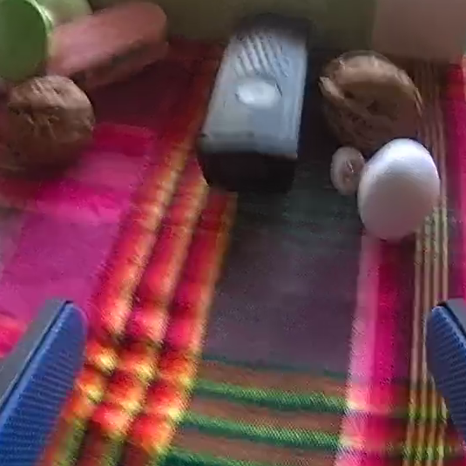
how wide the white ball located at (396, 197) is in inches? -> 0.8
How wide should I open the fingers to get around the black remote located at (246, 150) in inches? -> 1.0
